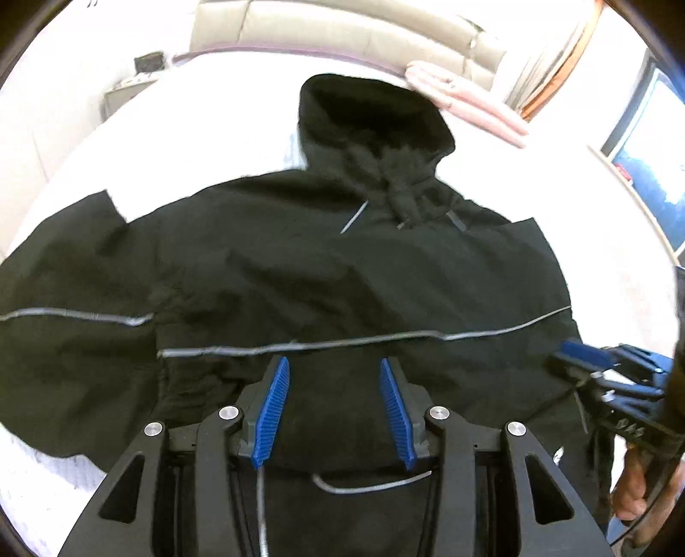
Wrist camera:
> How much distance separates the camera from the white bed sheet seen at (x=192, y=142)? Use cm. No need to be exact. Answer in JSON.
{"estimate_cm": 31}
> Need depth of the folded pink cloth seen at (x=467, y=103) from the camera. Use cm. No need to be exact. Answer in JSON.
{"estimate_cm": 83}
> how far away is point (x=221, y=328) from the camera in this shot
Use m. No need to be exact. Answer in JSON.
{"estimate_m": 0.16}
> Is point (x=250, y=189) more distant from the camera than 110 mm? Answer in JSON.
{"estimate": true}
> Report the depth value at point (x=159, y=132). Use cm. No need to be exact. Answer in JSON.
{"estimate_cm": 31}
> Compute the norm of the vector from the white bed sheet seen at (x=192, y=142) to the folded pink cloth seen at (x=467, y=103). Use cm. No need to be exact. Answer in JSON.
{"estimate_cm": 111}
